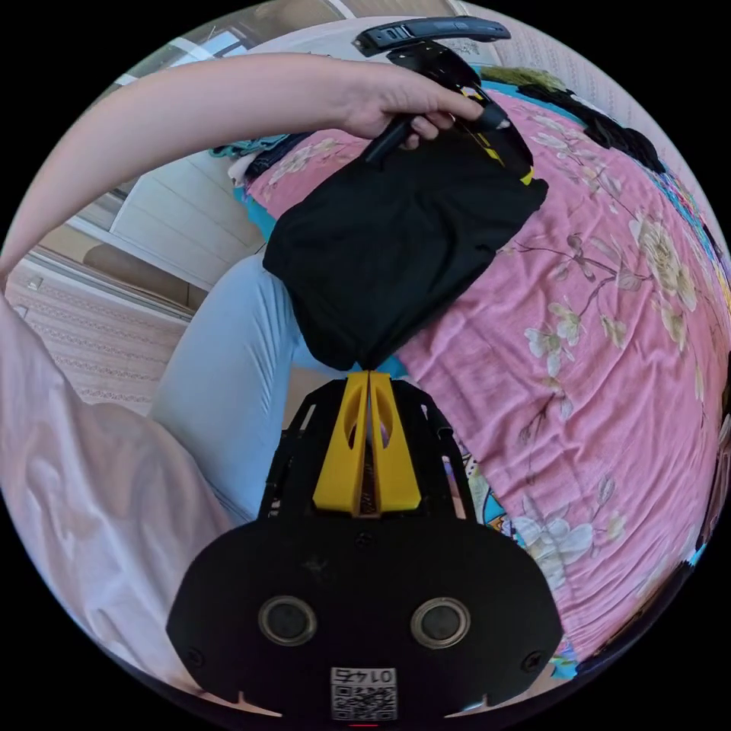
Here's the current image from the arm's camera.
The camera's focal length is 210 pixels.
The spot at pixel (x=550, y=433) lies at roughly 4.7 inches from the camera.
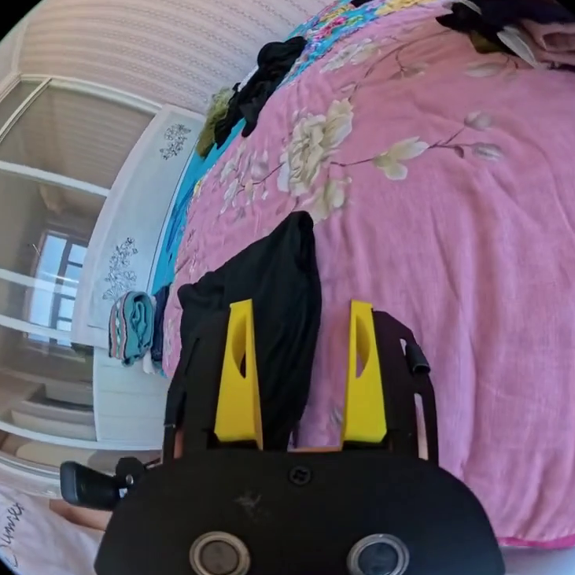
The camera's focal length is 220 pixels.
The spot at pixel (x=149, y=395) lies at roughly 45.6 inches from the camera.
